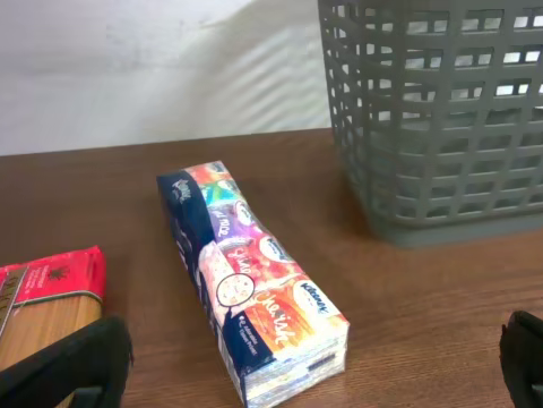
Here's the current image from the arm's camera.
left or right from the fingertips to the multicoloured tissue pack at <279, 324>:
left
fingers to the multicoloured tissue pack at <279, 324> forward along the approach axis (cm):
10
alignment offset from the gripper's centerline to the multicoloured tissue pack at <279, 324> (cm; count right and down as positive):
-3, 10
